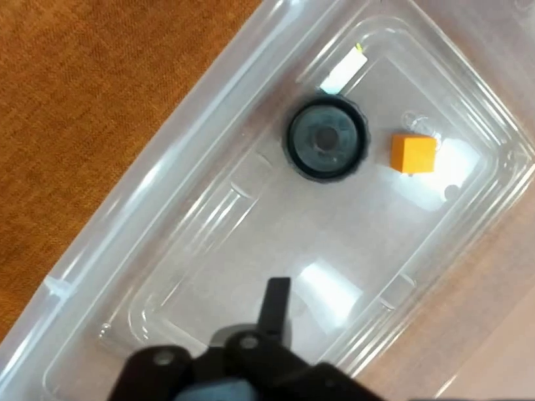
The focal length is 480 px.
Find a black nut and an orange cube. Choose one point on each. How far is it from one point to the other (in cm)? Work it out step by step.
Black nut: at (339, 157), depth ≈ 34.2 cm
Orange cube: at (414, 155), depth ≈ 34.1 cm
Offset across the image ≈ 5.3 cm
Depth offset = 34.2 - 34.1 = 0.1 cm
Total distance = sqrt(offset across the image^2 + depth offset^2) = sqrt(5.3^2 + 0.1^2) = 5.3 cm
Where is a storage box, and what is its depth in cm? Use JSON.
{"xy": [283, 243], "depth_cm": 36.8}
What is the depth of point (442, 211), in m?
0.385
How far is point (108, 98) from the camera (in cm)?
31.3
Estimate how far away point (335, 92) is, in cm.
34.1
